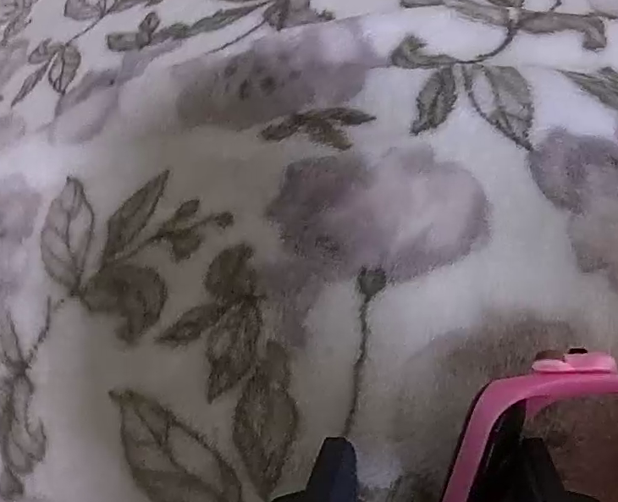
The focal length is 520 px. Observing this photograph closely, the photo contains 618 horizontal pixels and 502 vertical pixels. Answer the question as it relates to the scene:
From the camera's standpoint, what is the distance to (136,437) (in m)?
0.136

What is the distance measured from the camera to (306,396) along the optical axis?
130 millimetres

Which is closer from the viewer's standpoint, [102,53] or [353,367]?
[353,367]

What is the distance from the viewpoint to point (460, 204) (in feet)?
0.481

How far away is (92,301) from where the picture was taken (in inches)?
6.31

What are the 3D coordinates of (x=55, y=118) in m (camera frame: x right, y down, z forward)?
(-0.119, -0.063, 0.214)

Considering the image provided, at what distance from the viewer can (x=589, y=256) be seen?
0.130 meters

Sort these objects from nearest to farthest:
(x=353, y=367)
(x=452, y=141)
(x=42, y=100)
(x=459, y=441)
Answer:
(x=459, y=441)
(x=353, y=367)
(x=452, y=141)
(x=42, y=100)

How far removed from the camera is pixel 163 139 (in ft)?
0.602

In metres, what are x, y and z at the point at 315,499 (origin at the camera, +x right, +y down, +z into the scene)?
(0.000, 0.046, 0.089)

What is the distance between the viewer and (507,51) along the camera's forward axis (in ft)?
0.558

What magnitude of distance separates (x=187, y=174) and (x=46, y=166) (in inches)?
2.82

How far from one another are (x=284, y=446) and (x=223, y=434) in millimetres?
17

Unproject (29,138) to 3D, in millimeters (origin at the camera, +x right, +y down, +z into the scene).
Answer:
(-129, -53, 208)

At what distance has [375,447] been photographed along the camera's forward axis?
0.120 m

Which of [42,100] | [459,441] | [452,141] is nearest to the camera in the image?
[459,441]

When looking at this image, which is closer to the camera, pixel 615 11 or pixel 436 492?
pixel 436 492

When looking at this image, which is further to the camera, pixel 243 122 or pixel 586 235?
pixel 243 122

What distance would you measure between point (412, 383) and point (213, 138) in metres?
0.108

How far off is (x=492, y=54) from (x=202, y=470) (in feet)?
0.539

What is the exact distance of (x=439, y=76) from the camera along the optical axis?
0.169m

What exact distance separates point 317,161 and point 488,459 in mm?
103

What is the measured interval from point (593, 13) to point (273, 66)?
5.13 inches
